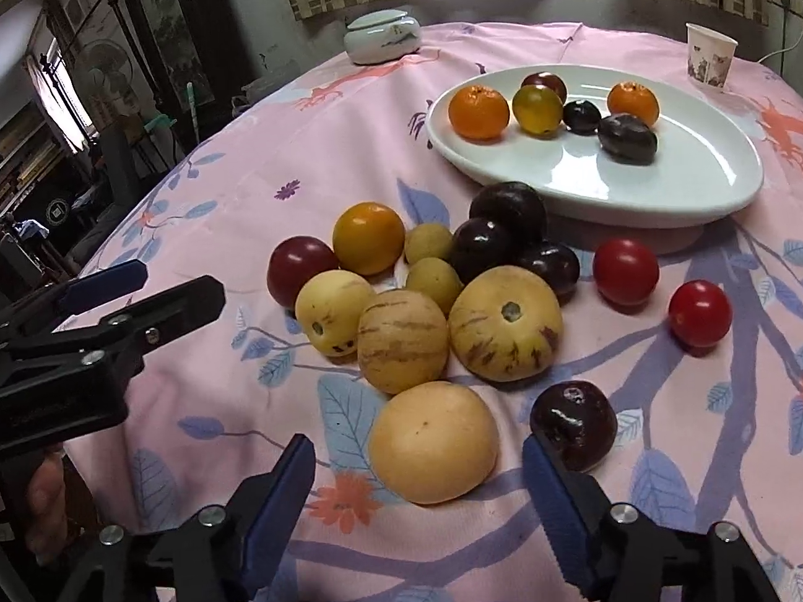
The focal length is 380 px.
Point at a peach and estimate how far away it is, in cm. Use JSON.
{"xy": [434, 442], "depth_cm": 11.8}
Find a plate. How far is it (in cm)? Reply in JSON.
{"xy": [728, 185], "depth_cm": 18.0}
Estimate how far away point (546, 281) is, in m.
0.157
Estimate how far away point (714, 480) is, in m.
0.108
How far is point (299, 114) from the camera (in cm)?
41.9
